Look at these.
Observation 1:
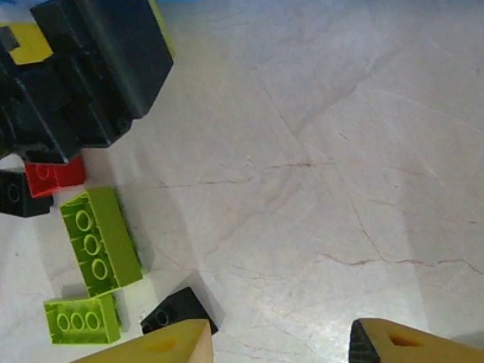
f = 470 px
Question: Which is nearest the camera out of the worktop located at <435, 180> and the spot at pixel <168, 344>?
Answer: the spot at pixel <168, 344>

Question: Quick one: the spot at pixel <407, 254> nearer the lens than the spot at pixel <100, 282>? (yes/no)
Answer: yes

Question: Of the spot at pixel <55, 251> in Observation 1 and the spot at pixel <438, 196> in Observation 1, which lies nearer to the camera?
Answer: the spot at pixel <438, 196> in Observation 1

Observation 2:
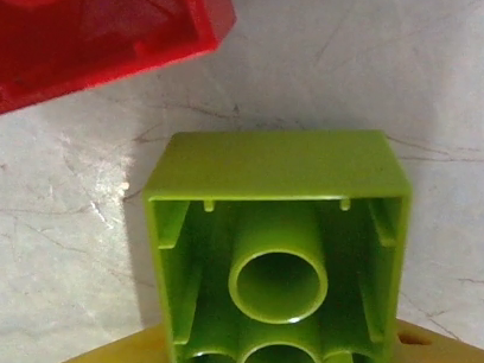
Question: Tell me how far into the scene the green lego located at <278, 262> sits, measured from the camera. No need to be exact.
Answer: approximately 78 mm

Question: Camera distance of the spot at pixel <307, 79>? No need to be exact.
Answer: approximately 71 mm

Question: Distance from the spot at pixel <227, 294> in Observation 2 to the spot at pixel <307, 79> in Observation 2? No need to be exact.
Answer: approximately 39 mm

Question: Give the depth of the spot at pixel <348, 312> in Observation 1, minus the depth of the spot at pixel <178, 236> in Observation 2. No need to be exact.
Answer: 165 mm

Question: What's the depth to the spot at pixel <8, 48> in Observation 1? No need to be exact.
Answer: approximately 188 mm

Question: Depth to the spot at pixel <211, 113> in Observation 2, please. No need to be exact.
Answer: approximately 75 mm

